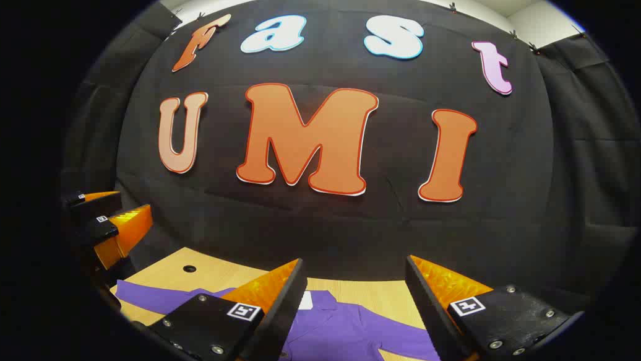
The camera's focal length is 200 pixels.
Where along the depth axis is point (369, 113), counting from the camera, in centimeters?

45.9

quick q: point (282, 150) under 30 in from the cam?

Yes.

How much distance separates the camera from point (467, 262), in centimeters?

55.1

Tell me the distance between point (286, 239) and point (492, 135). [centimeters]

75.2

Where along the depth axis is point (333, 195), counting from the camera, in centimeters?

52.0

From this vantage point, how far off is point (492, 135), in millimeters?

434

